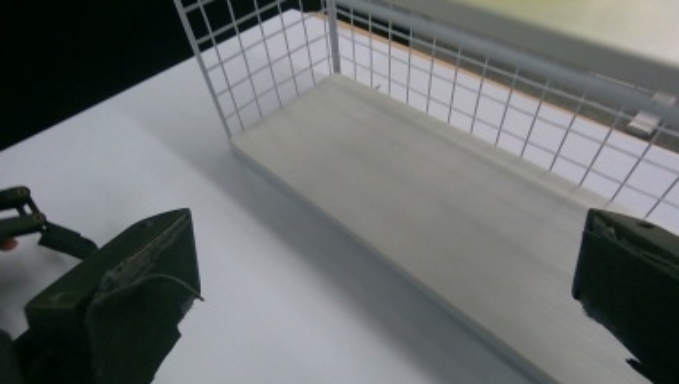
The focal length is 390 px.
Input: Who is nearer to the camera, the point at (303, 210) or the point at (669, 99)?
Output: point at (669, 99)
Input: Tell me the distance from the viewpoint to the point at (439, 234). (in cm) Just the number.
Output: 29.0
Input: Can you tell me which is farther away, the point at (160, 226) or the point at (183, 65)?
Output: point at (183, 65)
